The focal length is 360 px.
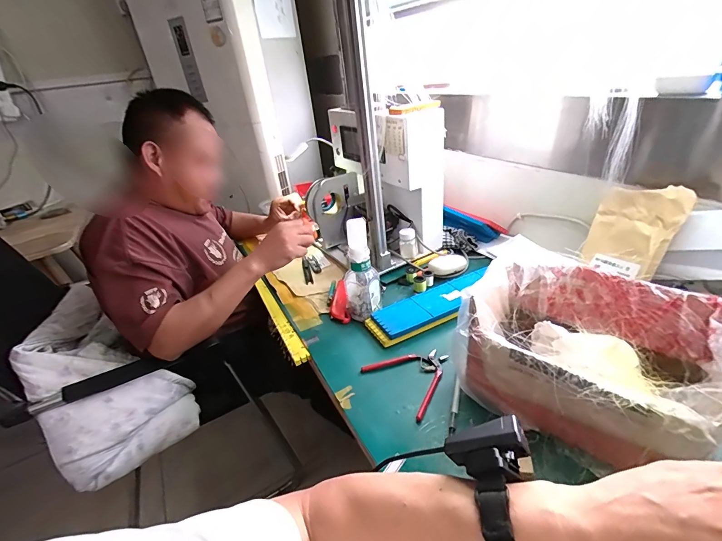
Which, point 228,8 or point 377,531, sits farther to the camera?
point 228,8

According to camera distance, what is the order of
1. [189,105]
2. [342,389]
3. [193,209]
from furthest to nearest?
[193,209], [189,105], [342,389]

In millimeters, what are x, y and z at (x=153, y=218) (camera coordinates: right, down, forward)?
(-441, -111, 769)

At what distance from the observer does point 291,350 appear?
660 millimetres

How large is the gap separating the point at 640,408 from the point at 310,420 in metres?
0.686

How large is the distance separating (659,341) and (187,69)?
1407 mm

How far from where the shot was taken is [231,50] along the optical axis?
1.150 metres

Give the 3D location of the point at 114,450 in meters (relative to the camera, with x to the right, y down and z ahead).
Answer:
(-0.463, 0.338, 0.680)

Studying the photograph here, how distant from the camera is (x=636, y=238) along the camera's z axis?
2.020 ft

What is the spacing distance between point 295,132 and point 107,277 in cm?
88.2

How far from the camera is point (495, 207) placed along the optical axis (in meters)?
1.039

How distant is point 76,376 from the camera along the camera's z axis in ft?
2.193

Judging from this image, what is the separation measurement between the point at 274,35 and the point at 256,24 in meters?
0.069

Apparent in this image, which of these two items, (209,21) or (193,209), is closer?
(193,209)

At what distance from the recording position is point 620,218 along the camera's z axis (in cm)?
64.2

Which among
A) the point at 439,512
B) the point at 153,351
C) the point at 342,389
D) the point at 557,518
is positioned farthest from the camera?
the point at 153,351

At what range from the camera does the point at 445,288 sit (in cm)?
75.1

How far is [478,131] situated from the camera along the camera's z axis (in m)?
1.086

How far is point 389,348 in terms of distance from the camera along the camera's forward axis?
0.659 meters

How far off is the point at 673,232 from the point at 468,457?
52.3 cm

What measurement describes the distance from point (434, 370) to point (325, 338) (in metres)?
0.214

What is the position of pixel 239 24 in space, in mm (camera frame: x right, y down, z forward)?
(-378, -767, 1127)

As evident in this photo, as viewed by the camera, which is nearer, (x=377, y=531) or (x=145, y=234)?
(x=377, y=531)
